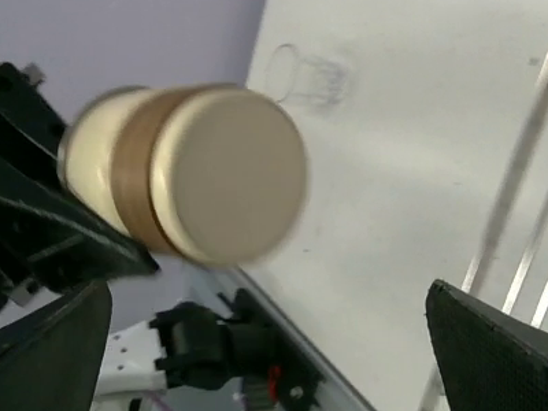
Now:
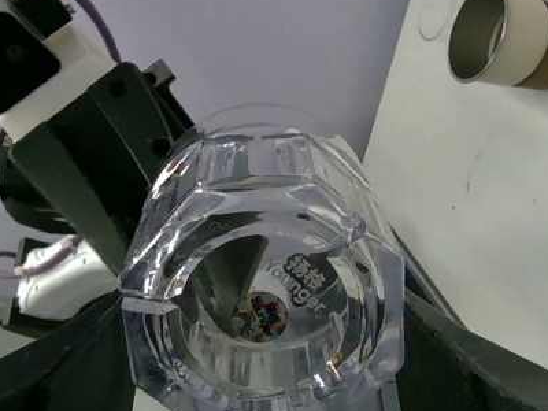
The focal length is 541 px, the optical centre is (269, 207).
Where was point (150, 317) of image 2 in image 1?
moved
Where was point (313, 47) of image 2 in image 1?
hidden
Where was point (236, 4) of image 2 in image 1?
[88, 63]
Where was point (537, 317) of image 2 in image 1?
[389, 341]
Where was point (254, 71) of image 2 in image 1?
hidden
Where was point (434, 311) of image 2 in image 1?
on the gripper
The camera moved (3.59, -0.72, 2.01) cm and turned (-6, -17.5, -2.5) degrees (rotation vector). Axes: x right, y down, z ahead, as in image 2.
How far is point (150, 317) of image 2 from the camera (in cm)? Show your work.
In image 1: it moved, so can't triangulate
Depth ≈ 11.7 cm
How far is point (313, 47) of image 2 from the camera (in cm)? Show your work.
In image 1: hidden, so can't triangulate
Depth ≈ 77.3 cm
